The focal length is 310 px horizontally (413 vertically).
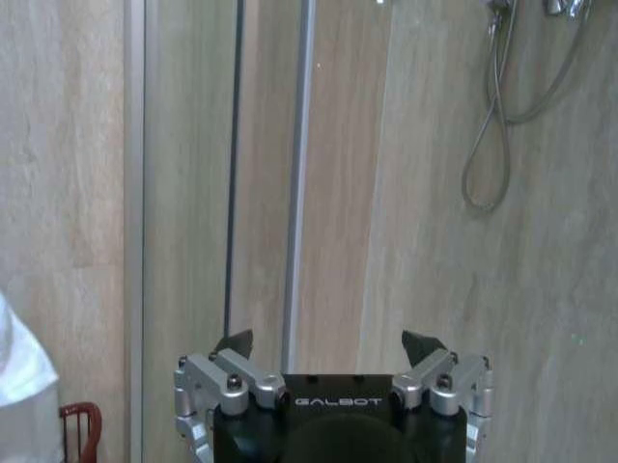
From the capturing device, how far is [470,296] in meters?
0.968

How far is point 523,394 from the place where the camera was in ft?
2.855

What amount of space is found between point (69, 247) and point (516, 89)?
3.686 feet

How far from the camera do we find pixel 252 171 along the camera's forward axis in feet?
1.253

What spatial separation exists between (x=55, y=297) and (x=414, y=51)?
3.723 ft

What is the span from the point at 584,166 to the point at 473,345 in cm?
44.5

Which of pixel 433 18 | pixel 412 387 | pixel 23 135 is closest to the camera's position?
pixel 412 387

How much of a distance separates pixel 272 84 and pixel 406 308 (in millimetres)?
913

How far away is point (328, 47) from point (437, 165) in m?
0.451

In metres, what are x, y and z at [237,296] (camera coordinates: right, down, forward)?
(-0.097, 0.060, 0.409)

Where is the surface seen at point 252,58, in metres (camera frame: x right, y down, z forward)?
(-0.069, -0.153, 0.363)

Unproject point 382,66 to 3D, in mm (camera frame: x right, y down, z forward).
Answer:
(260, -466, 1158)

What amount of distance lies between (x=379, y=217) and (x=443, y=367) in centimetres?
107.5

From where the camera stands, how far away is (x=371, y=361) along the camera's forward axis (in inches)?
48.42

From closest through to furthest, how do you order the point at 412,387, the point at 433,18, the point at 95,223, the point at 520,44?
the point at 412,387 < the point at 95,223 < the point at 520,44 < the point at 433,18

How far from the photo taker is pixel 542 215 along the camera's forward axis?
2.748 ft

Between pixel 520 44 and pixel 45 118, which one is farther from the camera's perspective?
pixel 520 44

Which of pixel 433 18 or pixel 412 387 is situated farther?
pixel 433 18

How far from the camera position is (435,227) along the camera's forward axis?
3.422ft

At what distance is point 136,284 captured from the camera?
651 millimetres

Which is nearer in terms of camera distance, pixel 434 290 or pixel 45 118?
pixel 45 118

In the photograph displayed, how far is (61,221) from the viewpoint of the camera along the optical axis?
1.948 ft

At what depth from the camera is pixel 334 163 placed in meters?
1.063
